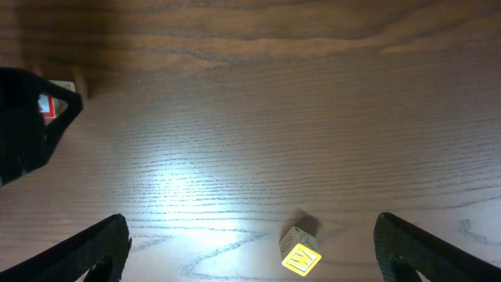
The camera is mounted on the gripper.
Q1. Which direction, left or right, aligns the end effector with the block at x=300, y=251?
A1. The block at x=300, y=251? right.

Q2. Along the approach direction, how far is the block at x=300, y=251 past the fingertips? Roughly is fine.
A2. That'd be 0.11 meters.

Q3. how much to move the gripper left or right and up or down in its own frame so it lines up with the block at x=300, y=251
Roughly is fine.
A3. You'd move 0.05 meters to the right and 0.13 meters down.

